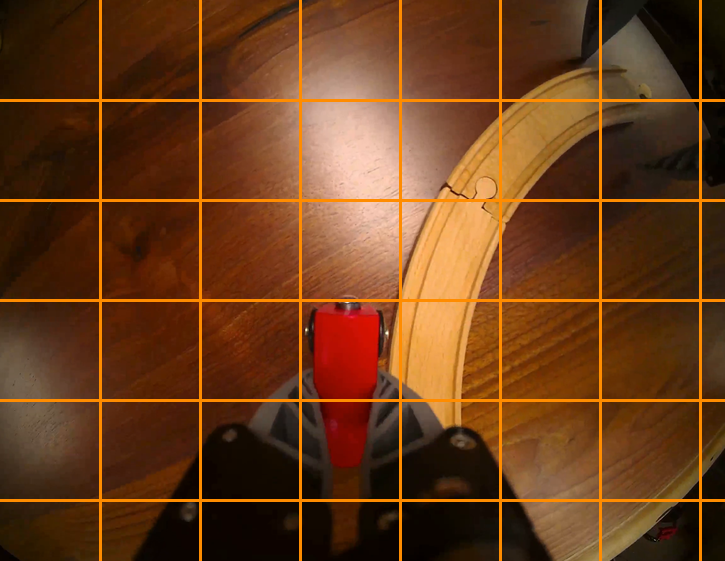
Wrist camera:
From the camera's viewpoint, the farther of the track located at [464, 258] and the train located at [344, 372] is the track.
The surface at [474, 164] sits 0.167 metres from the camera.
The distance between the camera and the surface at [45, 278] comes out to 0.167 metres.
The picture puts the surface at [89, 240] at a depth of 0.168 metres.
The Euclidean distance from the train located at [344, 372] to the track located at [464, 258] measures 0.093 metres.
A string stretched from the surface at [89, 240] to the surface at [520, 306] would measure 0.270 metres.
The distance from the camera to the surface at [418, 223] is 0.174 metres.
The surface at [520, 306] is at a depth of 0.176 metres.
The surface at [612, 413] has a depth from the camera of 0.178 metres.
